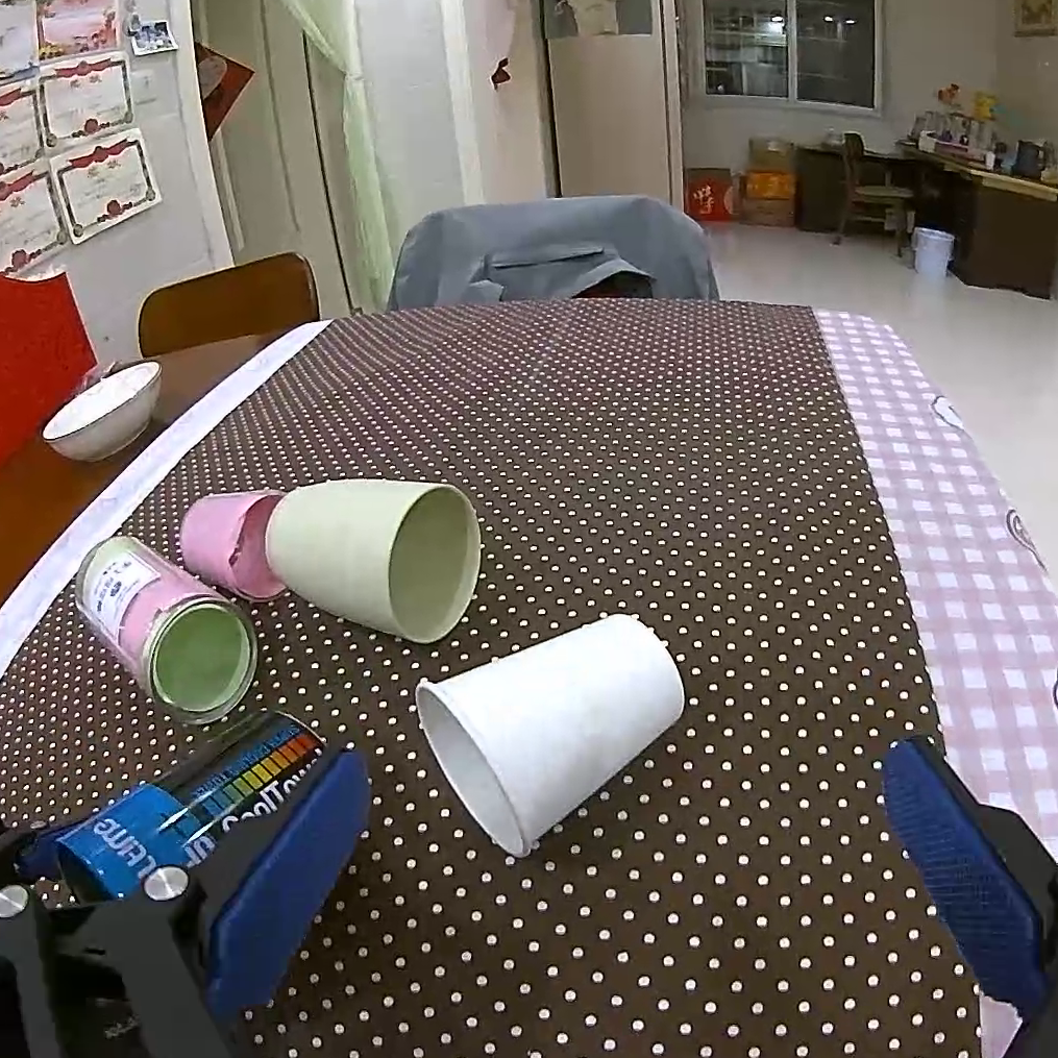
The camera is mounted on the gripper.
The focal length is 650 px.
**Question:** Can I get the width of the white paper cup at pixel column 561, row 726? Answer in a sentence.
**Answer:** I'd estimate 6.0 cm.

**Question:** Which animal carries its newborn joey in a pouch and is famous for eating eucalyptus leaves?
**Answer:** The koala

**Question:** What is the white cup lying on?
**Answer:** The white cup is lying on a brown tablecloth with pale dots.

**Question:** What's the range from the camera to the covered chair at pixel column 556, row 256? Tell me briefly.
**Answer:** Around 89.6 cm.

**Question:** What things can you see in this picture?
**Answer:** I can see several cups and cylindrical containers, a bowl, a dotted tablecloth, chairs, certificates on a wall, a window and a pair of gripper jaws.

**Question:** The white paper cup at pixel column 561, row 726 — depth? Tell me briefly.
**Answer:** 21.4 cm, roughly.

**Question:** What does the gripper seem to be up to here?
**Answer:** Probably picking up or sorting cups

